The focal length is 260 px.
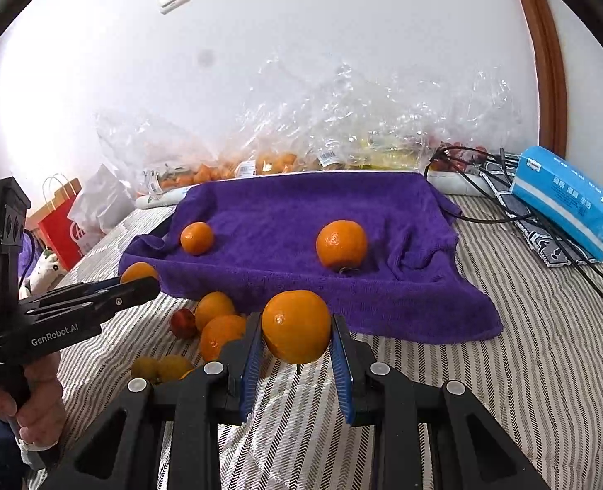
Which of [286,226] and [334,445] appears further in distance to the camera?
[286,226]

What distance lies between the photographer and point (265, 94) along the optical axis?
1.393 ft

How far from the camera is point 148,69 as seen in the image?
44.7 cm

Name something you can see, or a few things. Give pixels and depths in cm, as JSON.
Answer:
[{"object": "small red fruit", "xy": [183, 323], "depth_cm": 18.1}]

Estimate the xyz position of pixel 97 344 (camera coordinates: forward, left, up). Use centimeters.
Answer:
(18.9, 21.6, -10.3)

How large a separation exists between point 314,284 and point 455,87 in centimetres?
47.7

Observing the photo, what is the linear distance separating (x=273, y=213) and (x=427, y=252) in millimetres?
210

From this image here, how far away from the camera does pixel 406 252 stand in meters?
0.213

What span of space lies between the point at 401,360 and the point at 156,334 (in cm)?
20.2

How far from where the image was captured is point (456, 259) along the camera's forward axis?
207mm

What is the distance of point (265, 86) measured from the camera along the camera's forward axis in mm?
419

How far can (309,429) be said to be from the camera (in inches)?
4.57

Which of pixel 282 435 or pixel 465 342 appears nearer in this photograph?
pixel 282 435

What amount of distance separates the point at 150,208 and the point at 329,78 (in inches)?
18.18

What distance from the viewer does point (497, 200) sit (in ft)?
0.814

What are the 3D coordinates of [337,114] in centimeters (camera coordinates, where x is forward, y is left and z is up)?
(39.2, -6.1, 22.3)

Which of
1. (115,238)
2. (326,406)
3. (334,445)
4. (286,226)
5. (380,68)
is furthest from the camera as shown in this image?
(115,238)

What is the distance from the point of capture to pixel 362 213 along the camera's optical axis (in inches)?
11.51
